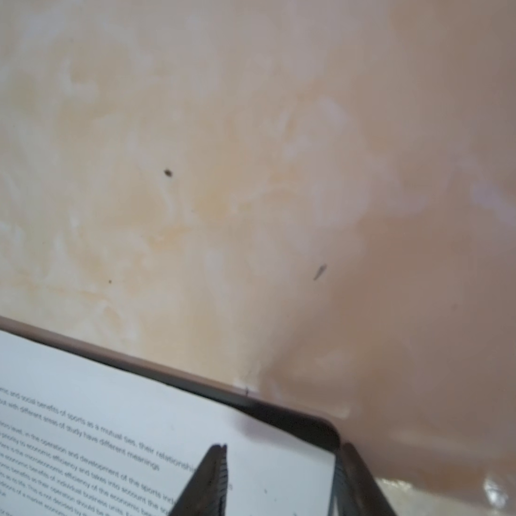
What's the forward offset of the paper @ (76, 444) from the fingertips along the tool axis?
~0.035 metres.

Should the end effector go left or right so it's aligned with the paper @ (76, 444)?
Left.

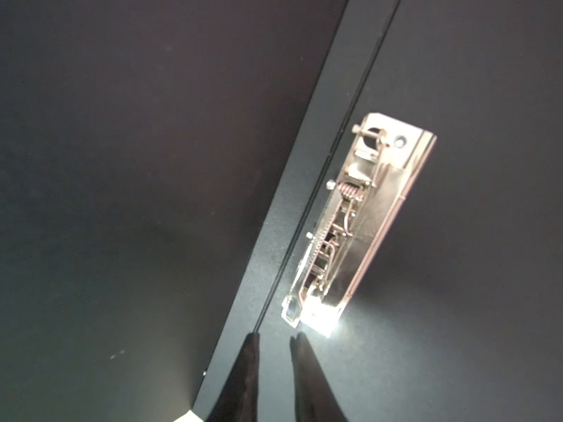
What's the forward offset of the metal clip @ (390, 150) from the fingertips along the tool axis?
~0.039 metres.

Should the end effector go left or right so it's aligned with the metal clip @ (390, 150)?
Right.

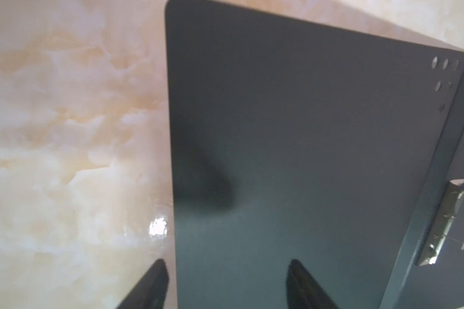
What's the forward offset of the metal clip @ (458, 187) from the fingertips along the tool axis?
~0.096 metres.

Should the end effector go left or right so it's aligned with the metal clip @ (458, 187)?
Right.

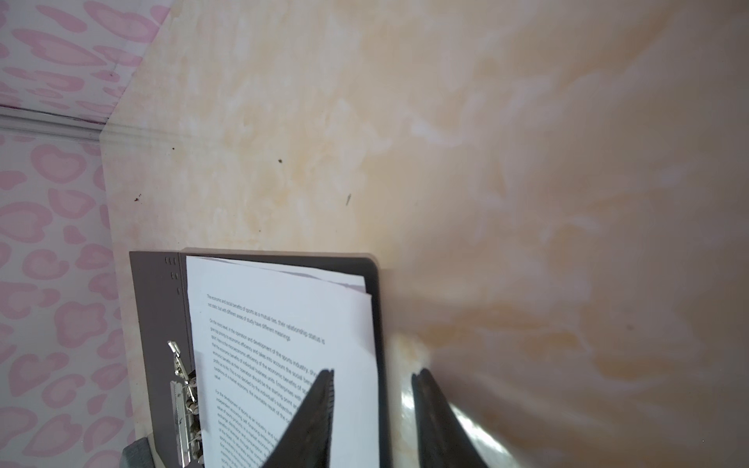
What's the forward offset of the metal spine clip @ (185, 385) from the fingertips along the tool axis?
~0.101 metres.

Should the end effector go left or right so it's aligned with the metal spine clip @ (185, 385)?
Left.

